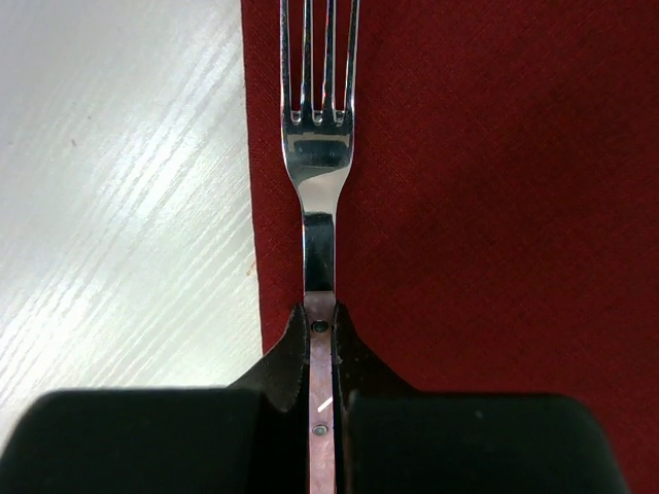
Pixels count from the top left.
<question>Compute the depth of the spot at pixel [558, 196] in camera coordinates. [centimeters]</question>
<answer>15.1</answer>
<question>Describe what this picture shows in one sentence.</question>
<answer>A black gripper holds a metal fork by its pinkish handle above a dark red cloth on a pale, shiny surface.</answer>
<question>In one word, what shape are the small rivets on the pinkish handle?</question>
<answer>Round</answer>
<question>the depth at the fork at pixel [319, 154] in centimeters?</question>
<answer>13.2</answer>
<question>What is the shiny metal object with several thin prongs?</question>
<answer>A fork</answer>
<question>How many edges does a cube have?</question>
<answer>A cube has twelve edges.</answer>
